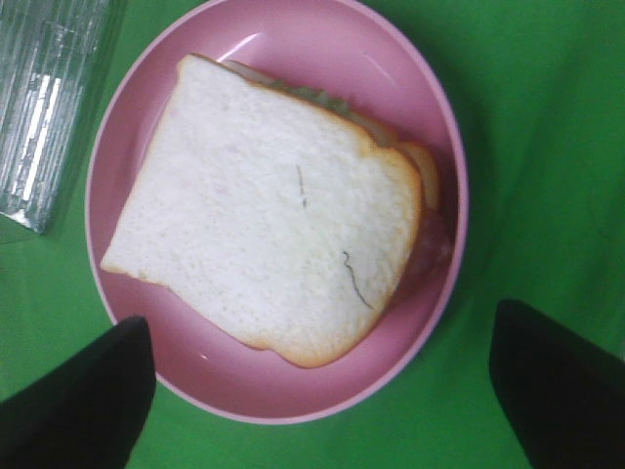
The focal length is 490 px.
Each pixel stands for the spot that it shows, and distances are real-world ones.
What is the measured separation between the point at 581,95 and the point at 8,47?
1.167 ft

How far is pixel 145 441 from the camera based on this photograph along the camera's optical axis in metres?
0.303

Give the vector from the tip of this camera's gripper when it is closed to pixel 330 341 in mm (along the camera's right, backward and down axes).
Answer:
(7, -76, 18)

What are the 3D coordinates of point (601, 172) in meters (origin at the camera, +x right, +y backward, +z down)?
(0.119, -0.203, -0.019)

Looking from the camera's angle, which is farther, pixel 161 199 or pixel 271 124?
pixel 161 199

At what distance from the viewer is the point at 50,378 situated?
3.52 inches

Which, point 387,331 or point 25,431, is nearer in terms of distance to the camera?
point 25,431

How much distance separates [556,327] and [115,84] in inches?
11.51

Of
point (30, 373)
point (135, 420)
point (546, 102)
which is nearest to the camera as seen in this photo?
point (135, 420)

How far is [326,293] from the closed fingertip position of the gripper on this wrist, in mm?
76

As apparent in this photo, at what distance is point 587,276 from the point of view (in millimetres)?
206

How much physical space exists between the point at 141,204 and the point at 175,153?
0.030m

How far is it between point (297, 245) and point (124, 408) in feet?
0.349

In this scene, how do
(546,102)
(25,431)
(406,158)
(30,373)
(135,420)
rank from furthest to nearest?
(30,373) > (546,102) > (406,158) > (135,420) > (25,431)

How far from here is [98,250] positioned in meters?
0.271

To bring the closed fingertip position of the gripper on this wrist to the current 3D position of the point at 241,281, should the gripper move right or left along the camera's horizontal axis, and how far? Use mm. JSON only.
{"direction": "left", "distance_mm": 31}

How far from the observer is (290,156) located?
0.661ft

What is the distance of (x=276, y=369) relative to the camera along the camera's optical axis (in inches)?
9.91

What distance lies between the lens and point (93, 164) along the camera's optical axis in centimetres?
27.6

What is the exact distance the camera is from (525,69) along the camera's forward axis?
0.214m

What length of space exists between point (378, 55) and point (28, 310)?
0.293 m

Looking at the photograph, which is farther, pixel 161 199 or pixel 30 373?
pixel 30 373

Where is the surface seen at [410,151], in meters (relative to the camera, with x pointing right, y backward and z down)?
(0.039, -0.195, -0.026)

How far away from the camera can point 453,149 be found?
19.7 cm

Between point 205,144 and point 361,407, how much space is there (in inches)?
5.90

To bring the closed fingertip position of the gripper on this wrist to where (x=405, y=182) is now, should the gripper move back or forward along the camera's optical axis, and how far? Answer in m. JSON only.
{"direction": "forward", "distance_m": 0.063}

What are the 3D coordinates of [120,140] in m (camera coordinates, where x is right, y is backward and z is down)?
(-0.109, -0.278, -0.044)
